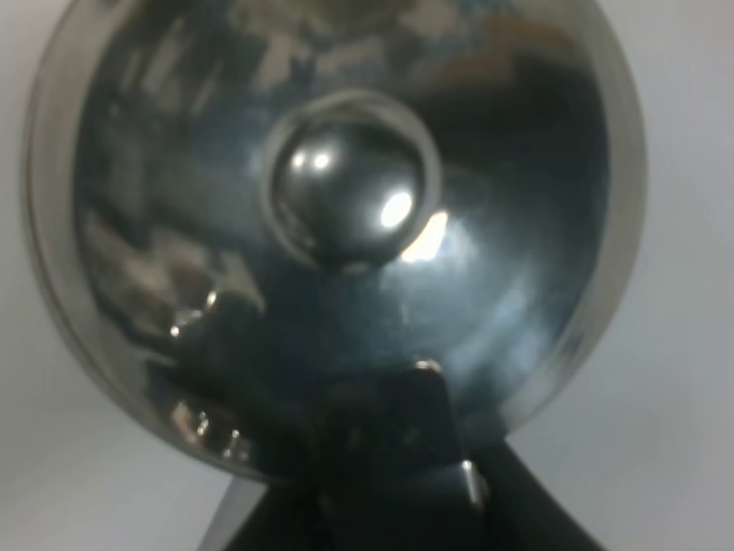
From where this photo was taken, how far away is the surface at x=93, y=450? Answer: 0.270 meters.
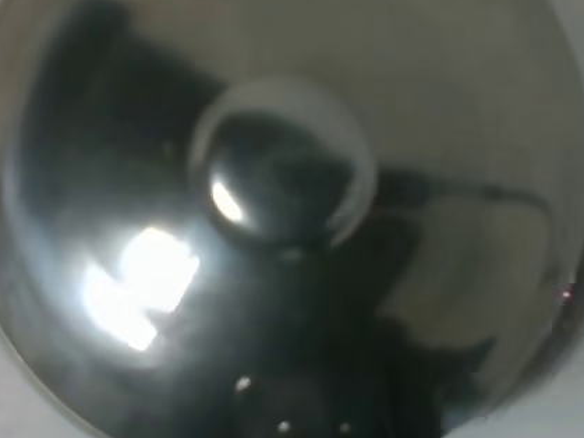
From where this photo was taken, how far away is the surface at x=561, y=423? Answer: 0.228 meters.
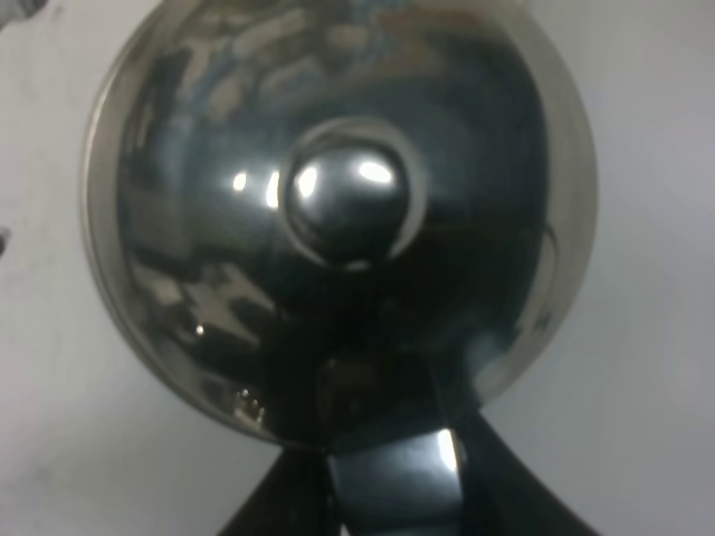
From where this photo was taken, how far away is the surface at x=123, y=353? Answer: 0.214 meters.
